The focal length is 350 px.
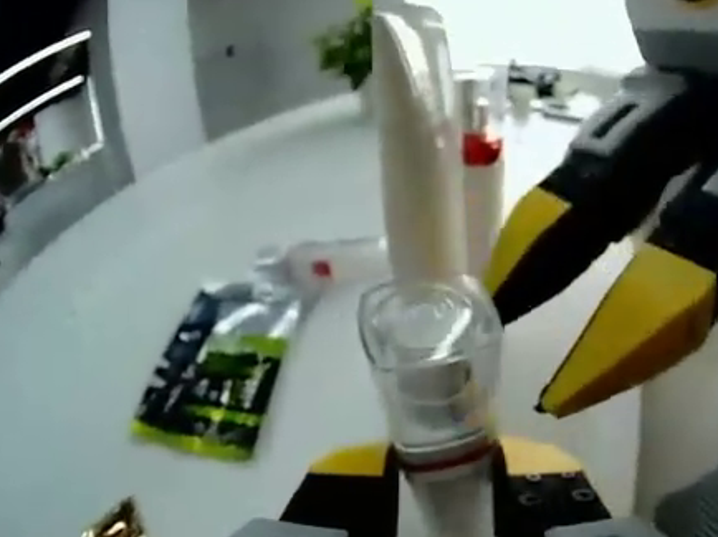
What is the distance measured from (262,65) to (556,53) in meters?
2.156

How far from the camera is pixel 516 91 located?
0.792m

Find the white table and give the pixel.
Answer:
(68, 364)

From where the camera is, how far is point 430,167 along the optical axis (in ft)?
0.341

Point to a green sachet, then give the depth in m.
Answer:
[220, 372], 0.227 m

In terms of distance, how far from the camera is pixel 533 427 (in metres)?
0.155

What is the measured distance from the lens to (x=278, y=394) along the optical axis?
20.8 cm

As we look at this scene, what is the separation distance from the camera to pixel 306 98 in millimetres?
2521

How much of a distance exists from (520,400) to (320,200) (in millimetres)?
348

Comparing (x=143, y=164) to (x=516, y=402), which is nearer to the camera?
(x=516, y=402)

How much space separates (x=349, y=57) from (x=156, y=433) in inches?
35.96

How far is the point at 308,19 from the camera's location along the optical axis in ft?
6.946

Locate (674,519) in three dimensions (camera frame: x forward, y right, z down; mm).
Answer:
(86, 150, 128)

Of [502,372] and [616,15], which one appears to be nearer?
[502,372]

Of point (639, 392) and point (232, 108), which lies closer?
point (639, 392)

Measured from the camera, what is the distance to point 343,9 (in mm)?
2004

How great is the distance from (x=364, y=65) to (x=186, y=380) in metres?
0.839

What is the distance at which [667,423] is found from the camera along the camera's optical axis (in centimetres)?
13.3

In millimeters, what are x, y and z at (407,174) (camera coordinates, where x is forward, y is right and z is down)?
(105, 14, -29)
